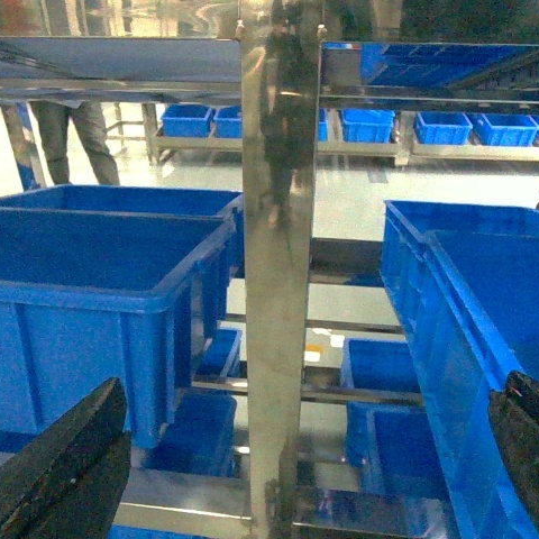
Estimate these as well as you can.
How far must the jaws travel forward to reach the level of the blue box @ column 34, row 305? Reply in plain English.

Projected onto the approach axis, the distance from the fingertips to the blue box @ column 34, row 305 comes to 26.2 cm.

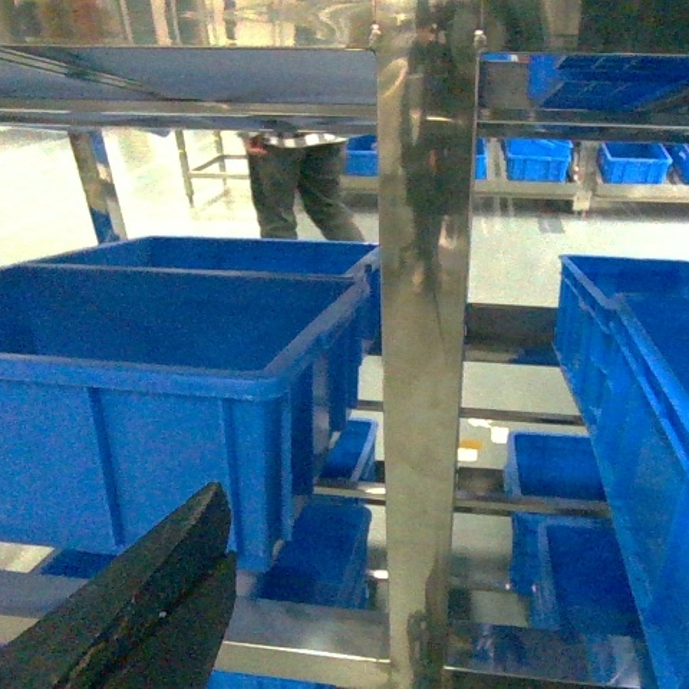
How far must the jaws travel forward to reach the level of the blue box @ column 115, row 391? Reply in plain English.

Projected onto the approach axis, the distance from the fingertips to the blue box @ column 115, row 391 comes to 26.2 cm.

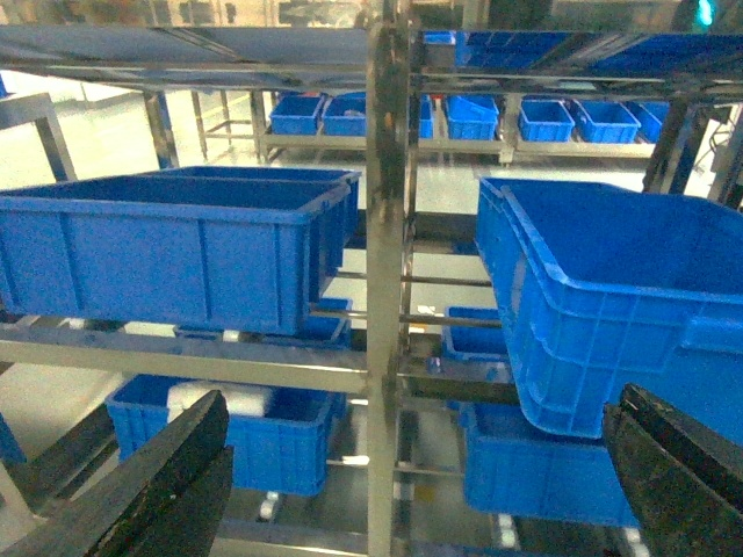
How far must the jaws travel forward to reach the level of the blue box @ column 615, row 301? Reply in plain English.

Projected onto the approach axis, the distance from the fingertips to the blue box @ column 615, row 301 comes to 25.2 cm.

